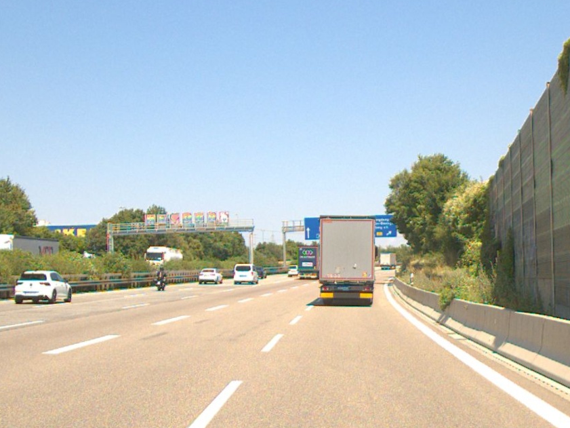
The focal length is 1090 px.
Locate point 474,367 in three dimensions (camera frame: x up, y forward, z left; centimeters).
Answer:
(-242, 1786, -313)

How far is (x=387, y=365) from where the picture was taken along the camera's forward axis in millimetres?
18125

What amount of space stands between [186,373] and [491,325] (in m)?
9.32

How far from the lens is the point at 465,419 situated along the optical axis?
37.6 feet

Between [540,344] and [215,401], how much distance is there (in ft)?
23.7

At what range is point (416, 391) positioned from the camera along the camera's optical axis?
1423 centimetres

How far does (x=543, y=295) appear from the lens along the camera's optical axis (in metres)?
24.0

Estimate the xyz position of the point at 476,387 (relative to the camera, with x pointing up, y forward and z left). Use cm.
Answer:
(-225, 1475, -262)

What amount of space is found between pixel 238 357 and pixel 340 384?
17.1 feet

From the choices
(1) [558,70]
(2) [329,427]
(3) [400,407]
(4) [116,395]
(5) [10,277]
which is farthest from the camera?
(5) [10,277]

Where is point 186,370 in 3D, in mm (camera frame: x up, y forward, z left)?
(-2376, 17536, 1577)

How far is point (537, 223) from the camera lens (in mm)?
27095

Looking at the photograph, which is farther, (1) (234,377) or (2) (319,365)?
(2) (319,365)

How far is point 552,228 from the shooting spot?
76.3 ft

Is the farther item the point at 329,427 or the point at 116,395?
the point at 116,395

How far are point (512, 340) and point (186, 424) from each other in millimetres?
10863

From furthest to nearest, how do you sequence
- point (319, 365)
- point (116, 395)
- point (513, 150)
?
point (513, 150) > point (319, 365) > point (116, 395)

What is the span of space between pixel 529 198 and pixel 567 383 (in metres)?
14.7

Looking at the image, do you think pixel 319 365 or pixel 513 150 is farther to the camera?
pixel 513 150

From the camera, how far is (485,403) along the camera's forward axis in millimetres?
12851

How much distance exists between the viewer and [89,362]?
18808mm

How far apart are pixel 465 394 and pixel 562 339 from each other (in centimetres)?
324

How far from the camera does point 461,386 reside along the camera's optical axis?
14.8 m
